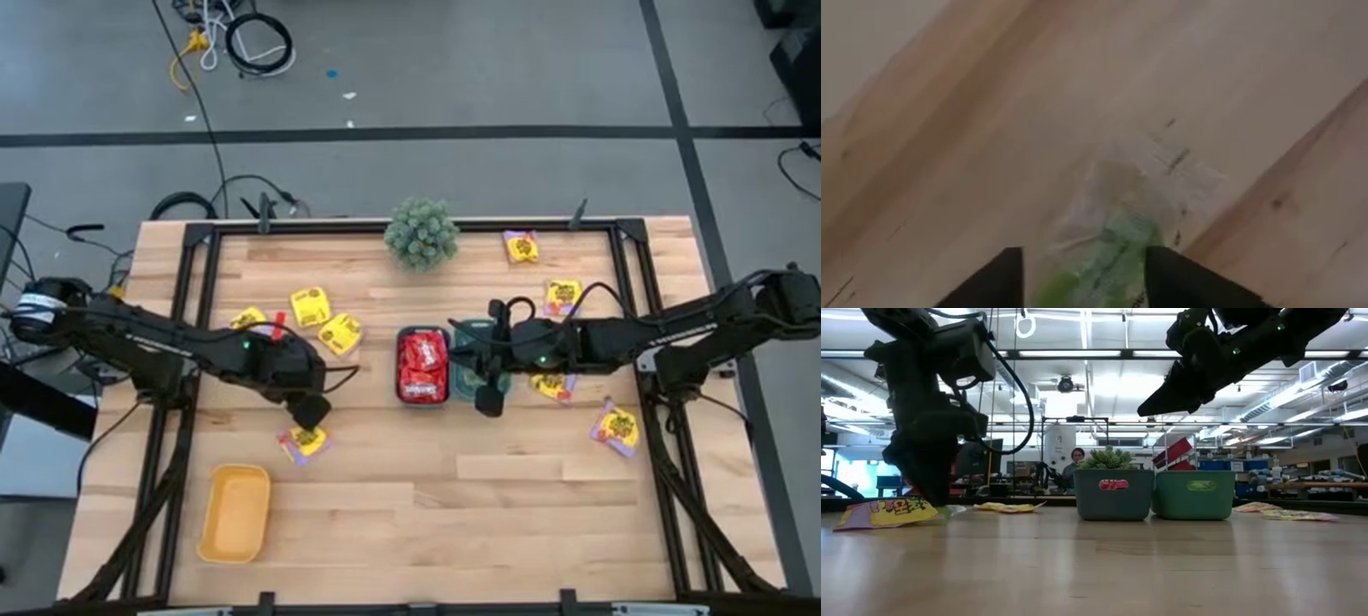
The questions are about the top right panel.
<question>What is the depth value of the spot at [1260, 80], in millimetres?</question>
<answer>Roughly 131mm.</answer>
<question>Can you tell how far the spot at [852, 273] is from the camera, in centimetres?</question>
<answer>Roughly 10.8cm.</answer>
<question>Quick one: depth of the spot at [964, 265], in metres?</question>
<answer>Roughly 0.114m.</answer>
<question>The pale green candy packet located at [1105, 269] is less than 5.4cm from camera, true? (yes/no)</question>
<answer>No.</answer>
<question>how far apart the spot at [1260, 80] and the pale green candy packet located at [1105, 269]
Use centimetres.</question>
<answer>Roughly 6.9cm.</answer>
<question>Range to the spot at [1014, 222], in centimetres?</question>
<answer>Roughly 11.7cm.</answer>
